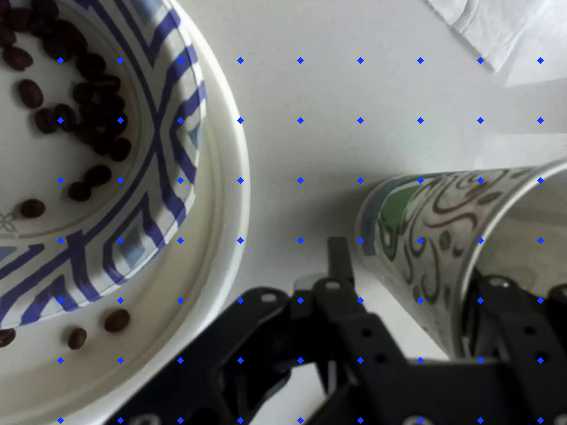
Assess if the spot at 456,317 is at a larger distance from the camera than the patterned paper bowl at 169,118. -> No.
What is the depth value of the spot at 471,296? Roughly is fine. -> 129 millimetres.
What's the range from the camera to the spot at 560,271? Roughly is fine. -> 169 millimetres.
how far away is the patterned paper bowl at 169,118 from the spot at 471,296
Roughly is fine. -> 124 millimetres.
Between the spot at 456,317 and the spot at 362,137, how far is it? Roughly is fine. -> 119 millimetres.
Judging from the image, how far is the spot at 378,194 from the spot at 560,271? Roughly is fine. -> 86 millimetres.
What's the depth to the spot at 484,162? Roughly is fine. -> 248 millimetres.
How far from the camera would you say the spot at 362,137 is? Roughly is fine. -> 225 millimetres.
